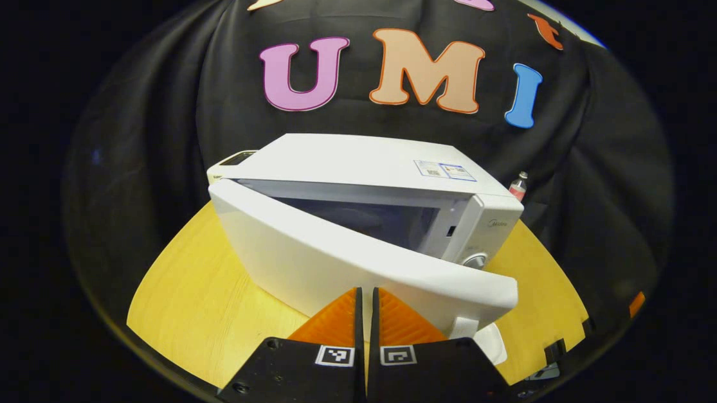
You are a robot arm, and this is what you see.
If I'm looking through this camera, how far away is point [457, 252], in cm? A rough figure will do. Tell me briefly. From where the picture was taken, point [457, 252] is about 26 cm away.
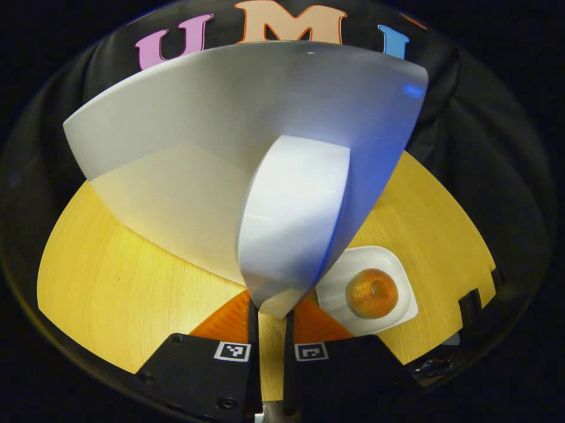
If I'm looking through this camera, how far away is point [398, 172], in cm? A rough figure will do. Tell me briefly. From where the picture was taken, point [398, 172] is about 42 cm away.
